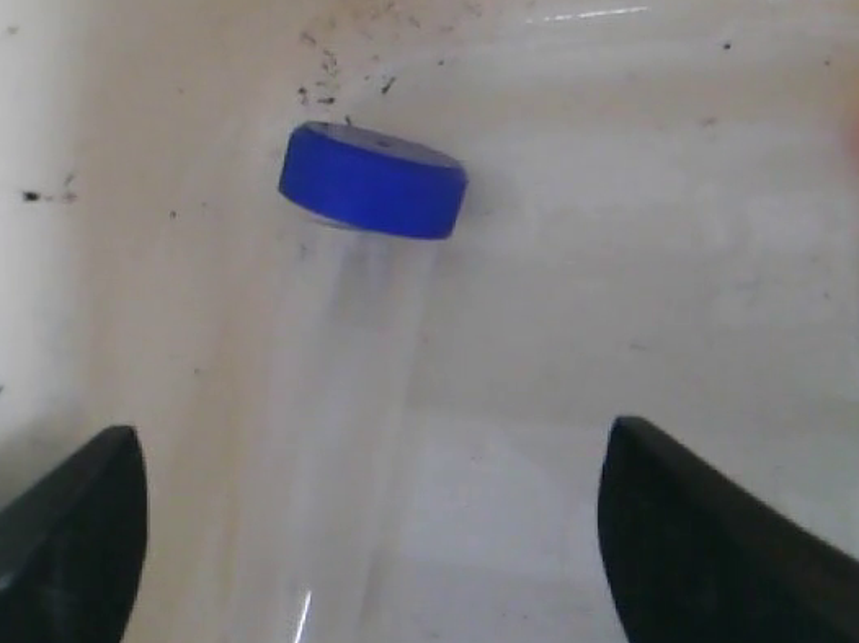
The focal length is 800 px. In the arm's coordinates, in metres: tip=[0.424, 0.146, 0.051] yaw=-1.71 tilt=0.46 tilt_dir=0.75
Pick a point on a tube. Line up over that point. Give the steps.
Tube: pixel (345, 447)
Going straight down, the gripper lands at: (461, 396)
Error right in the picture: about -0.025 m
Error up in the picture: about -0.014 m
Picture right, in the arm's axes = (cos(yaw), sin(yaw)) = (cos(-1.71), sin(-1.71)) = (-0.139, -0.990)
Picture up, in the arm's axes = (-sin(yaw), cos(yaw)) = (0.990, -0.139)
Move = error right * picture right + error up * picture up = -0.025 * (-0.139, -0.990) + (-0.014) * (0.990, -0.139) = (-0.010, 0.027) m
Goal = tip + move = (0.424, 0.146) + (-0.010, 0.027) = (0.414, 0.173) m
Distance to move = sqrt((-0.010)^2 + 0.027^2) = 0.029 m
Lined up already (within 0.02 m)? 0.029 >= 0.02, so no
